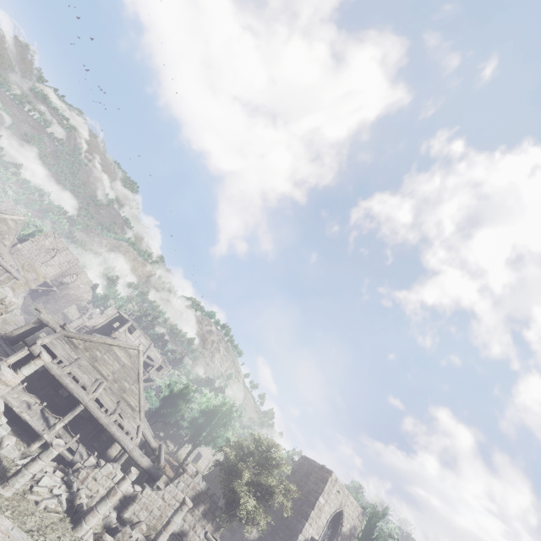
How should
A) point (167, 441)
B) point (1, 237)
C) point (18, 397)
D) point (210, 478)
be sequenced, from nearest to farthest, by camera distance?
point (18, 397)
point (1, 237)
point (210, 478)
point (167, 441)

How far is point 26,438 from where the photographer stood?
15.4 meters

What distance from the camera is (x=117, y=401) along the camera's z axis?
19.0 meters

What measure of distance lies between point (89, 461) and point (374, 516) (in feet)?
86.3

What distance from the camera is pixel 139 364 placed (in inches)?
798

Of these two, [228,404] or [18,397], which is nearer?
[18,397]

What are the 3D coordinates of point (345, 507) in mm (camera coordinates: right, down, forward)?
(6603, 20928, 23875)

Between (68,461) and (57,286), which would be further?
(57,286)

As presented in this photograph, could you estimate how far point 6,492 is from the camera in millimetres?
10695

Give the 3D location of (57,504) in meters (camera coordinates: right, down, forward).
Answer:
(-9.52, 10.42, 12.06)

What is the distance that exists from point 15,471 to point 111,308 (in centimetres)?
6419

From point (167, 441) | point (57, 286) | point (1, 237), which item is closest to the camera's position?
point (1, 237)

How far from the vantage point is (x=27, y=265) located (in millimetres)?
40031

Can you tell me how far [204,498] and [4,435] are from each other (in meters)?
11.5

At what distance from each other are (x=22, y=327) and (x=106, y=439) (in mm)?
11074

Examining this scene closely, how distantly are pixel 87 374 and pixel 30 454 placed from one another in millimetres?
4614

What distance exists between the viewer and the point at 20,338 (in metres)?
23.4

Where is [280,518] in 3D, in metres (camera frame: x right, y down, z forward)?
(0.83, 21.15, 23.06)

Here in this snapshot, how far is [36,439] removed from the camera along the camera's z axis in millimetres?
14852

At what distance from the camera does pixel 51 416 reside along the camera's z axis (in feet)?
55.2

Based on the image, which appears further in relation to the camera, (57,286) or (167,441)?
(57,286)

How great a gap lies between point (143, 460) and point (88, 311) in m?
57.5

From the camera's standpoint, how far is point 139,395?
19875 millimetres
